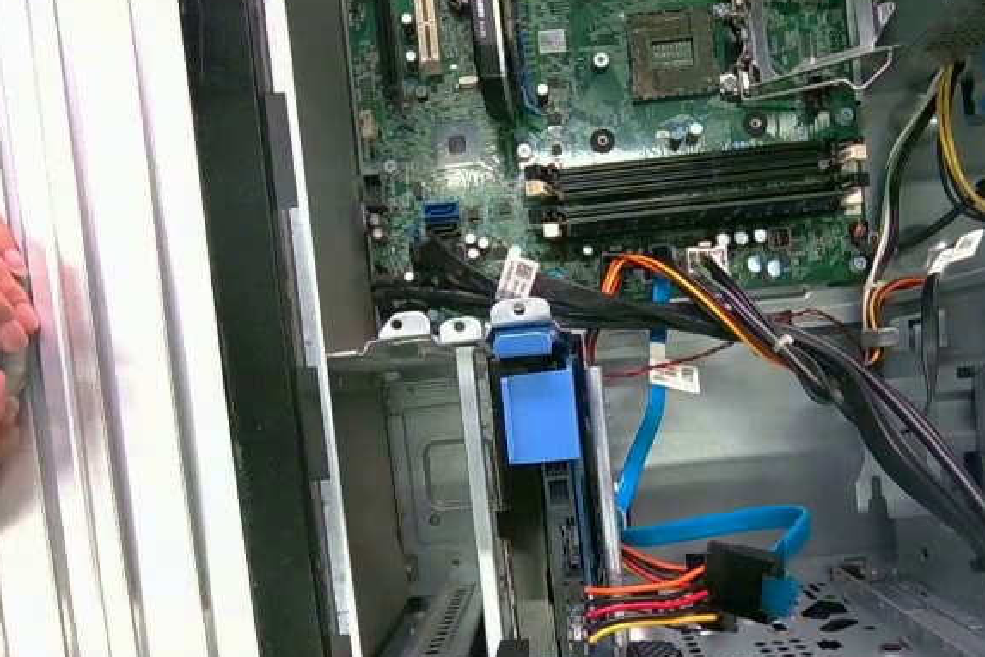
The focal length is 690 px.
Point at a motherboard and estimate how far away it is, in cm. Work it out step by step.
Position in the image: (566, 128)
Opposite edges: (360, 139), (856, 139)
Size in the image = 856 - 360 = 496 px
True size ≈ 23.9 cm
Distance = focal length × true size / size in the image = 690 × 23.9 / 496 = 33.2 cm
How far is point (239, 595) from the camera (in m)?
0.368
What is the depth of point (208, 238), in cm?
18.4
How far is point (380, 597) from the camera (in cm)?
29.2
